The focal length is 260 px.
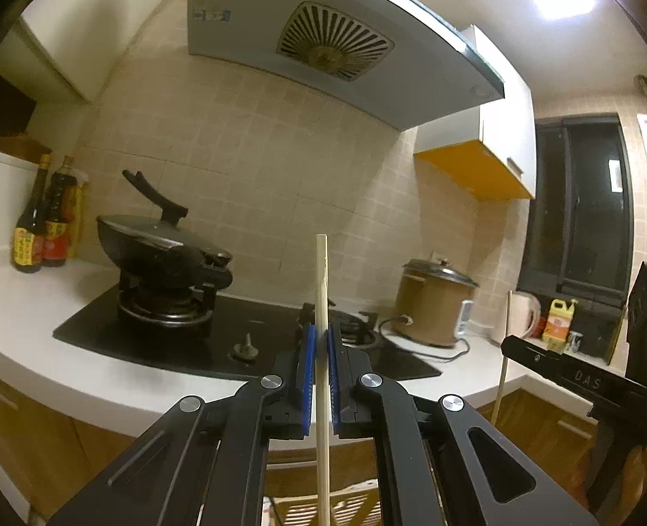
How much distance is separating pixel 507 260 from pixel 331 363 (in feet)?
4.502

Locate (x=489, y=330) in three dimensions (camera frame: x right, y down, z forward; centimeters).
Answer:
(79.3, 31.8, 103.7)

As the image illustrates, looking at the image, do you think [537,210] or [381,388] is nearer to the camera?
[381,388]

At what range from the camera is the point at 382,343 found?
0.637 m

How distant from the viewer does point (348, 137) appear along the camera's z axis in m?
0.881

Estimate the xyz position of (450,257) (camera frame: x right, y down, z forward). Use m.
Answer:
(0.627, -0.028, 1.179)

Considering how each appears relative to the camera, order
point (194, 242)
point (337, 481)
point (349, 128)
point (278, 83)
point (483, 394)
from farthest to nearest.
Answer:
1. point (349, 128)
2. point (278, 83)
3. point (483, 394)
4. point (194, 242)
5. point (337, 481)

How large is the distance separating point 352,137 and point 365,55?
341 millimetres

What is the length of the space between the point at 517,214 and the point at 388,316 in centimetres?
91.9

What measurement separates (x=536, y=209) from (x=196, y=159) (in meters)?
1.810

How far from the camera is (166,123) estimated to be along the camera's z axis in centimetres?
63.2

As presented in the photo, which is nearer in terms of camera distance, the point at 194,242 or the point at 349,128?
the point at 194,242

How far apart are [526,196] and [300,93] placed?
3.568 ft

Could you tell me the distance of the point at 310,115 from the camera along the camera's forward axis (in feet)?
2.674

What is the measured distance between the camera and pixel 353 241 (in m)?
0.950

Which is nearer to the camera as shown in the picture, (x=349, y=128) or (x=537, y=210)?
(x=349, y=128)

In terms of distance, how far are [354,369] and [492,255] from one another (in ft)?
4.356

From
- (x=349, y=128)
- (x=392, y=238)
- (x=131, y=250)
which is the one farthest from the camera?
(x=392, y=238)

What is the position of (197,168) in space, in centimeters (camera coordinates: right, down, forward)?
(-38.8, -29.3, 70.2)

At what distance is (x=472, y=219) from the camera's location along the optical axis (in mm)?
1213

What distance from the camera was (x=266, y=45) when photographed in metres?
0.595

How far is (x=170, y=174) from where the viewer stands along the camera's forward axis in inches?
26.35

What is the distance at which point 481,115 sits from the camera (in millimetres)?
687
